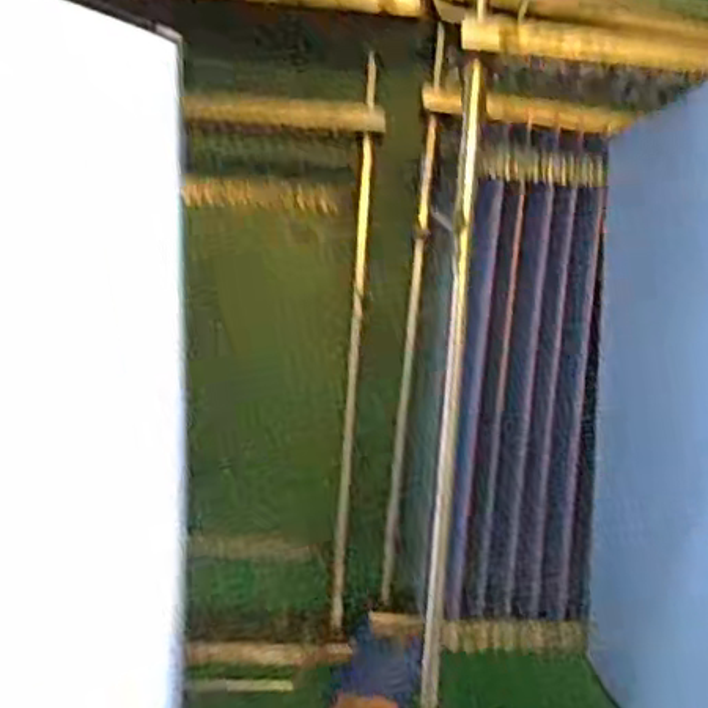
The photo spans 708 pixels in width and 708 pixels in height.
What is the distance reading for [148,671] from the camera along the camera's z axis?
2.258ft

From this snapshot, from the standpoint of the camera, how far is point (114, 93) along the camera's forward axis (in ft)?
2.02

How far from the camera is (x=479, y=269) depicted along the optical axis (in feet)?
2.88

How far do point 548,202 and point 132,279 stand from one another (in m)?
0.41

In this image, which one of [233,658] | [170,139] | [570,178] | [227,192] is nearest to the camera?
[170,139]

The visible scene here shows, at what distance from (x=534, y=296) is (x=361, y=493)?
0.910ft

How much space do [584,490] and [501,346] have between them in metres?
0.16

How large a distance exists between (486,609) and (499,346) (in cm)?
24.8

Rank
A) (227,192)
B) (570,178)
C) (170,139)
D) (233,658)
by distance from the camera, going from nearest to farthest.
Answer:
(170,139) < (570,178) < (233,658) < (227,192)

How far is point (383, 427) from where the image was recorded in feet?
3.18

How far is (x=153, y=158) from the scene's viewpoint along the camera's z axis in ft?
2.10

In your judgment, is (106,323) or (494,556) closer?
(106,323)

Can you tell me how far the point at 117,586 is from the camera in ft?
2.23

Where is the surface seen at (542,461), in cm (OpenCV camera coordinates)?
(18.3, 10.2, 88.4)

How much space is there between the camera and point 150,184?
0.64 meters

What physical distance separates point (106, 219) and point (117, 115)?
0.07 m

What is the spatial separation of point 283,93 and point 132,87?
375 millimetres

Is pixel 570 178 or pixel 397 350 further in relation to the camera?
pixel 397 350

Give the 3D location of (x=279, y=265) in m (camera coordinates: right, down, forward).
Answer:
(-0.092, -0.116, 1.174)

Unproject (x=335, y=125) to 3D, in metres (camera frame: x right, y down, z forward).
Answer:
(-0.018, -0.237, 0.930)

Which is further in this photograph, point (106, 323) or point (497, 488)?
point (497, 488)

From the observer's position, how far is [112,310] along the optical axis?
25.71 inches

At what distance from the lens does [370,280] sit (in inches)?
38.10
